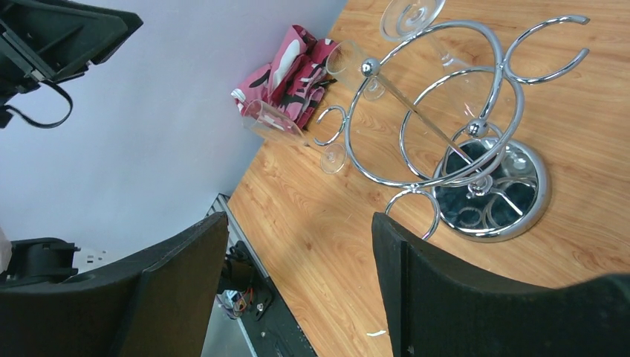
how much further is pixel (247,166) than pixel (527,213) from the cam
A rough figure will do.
approx. 57 centimeters

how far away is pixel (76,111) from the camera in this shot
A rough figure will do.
approx. 67 centimeters

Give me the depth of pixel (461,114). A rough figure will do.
approx. 49 centimeters

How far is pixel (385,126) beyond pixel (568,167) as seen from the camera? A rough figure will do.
approx. 22 centimeters

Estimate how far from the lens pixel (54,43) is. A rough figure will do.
approx. 29 centimeters

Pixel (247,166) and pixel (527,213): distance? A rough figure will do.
approx. 73 centimeters

